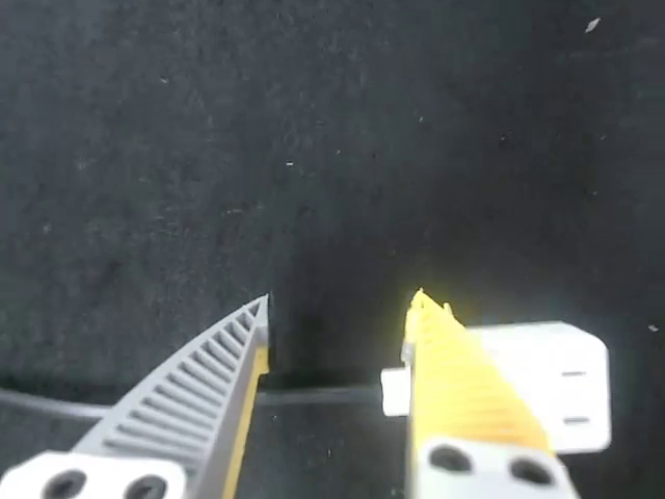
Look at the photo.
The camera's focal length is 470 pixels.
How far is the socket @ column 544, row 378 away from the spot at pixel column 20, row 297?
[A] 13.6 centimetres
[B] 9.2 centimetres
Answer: A
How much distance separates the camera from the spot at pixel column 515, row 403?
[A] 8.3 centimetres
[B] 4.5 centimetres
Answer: A
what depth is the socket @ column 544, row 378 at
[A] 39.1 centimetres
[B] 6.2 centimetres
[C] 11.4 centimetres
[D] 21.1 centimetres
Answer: C
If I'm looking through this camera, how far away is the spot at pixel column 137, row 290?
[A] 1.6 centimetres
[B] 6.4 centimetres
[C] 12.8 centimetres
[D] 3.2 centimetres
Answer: C
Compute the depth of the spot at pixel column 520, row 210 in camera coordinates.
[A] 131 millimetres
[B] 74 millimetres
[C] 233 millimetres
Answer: A
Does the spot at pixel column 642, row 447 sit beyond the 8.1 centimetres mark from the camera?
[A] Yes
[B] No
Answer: A
